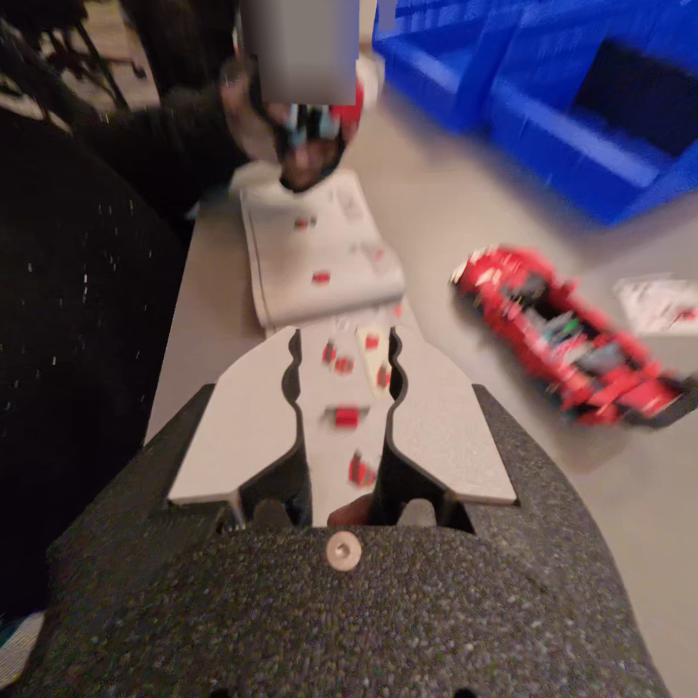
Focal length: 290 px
[request] Give me the depth of the blue bin near (548, 94). Measure in mm.
[reply] The distance between the lens and the blue bin near (548, 94) is 356 mm.
[request] i need the depth for the booklet near (321, 257)
Measure in mm.
[reply] From where the picture was taken, the booklet near (321, 257) is about 270 mm away.
[request] depth from camera for the spot at (77, 321)
Measure in mm.
[reply] Along the camera's viewing axis, the spot at (77, 321) is 193 mm out.
[request] From this vantage point, how far off is the spot at (357, 417) (mm)?
[reply] The spot at (357, 417) is at a depth of 218 mm.
[request] need distance the red car near (566, 340) to the booklet near (321, 257)
Measure in mm.
[reply] The segment joining the red car near (566, 340) and the booklet near (321, 257) has a length of 214 mm.
[request] From the viewpoint of this shot, is the red car near (566, 340) under 500 mm away? (Y/N)
[reply] Y.
